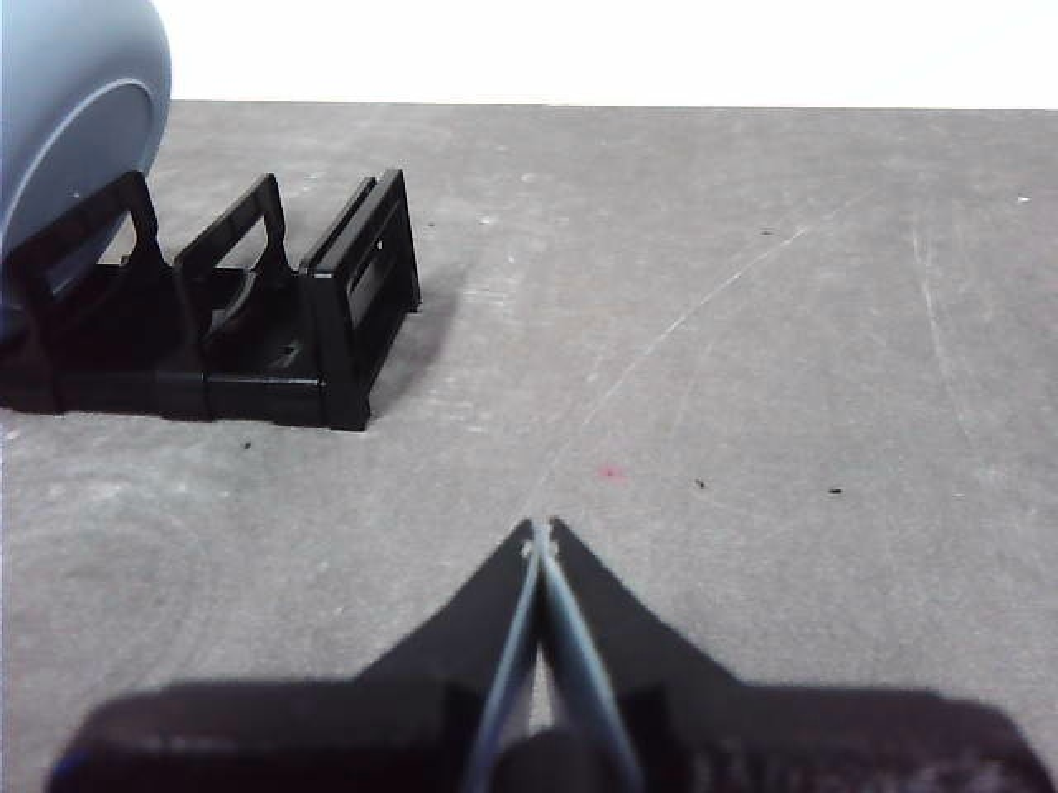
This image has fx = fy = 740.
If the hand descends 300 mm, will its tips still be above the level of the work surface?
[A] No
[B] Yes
[A] No
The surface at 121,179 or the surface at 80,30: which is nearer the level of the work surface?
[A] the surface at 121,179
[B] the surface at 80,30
[A] the surface at 121,179
